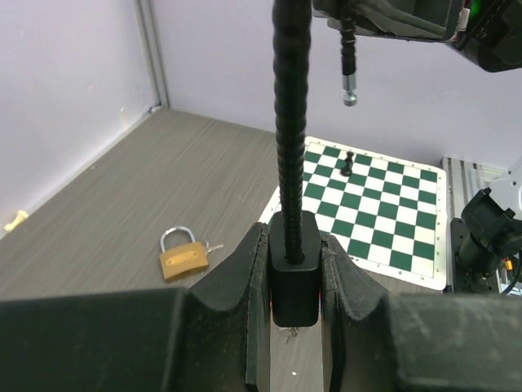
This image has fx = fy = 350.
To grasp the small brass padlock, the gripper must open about 6.8 cm.
